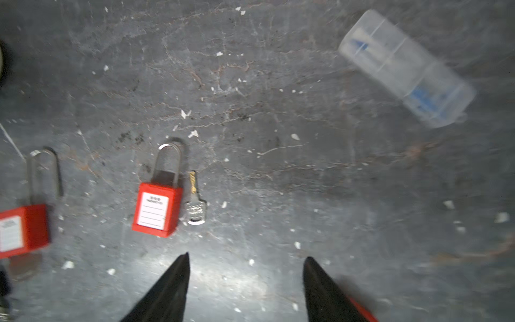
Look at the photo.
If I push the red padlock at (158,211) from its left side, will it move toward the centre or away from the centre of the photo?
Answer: toward the centre
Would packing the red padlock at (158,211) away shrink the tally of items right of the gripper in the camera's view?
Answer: no
